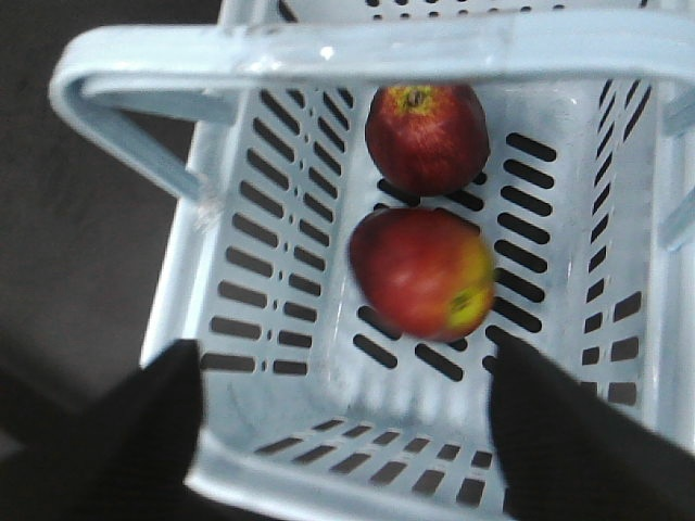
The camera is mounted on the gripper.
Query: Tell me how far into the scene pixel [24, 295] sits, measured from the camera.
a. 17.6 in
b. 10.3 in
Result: a
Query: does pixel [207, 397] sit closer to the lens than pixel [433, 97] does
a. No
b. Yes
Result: b
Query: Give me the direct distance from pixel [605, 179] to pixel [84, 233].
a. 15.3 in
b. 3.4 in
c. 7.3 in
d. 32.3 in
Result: a
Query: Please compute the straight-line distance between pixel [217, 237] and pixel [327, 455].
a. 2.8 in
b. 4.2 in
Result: b
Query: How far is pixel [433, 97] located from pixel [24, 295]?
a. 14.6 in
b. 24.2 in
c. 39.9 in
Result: a
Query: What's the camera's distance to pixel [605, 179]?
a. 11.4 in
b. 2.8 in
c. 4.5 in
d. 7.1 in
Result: a
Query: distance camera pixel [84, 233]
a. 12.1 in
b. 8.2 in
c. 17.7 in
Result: c
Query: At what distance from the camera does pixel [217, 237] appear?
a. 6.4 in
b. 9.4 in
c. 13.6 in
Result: b
